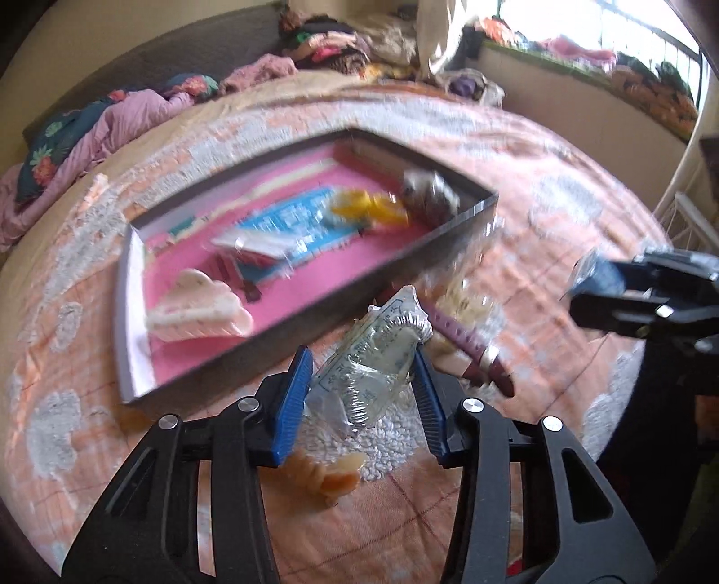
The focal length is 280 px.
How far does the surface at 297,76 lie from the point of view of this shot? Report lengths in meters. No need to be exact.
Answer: 1.02 meters
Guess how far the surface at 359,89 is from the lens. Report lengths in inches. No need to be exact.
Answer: 25 inches
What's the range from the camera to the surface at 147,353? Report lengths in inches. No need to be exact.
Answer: 6 inches
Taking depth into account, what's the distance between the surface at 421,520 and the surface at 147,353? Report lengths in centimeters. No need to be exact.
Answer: 21 centimeters
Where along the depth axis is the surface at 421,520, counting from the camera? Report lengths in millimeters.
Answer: 103 millimeters
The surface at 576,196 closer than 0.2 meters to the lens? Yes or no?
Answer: no
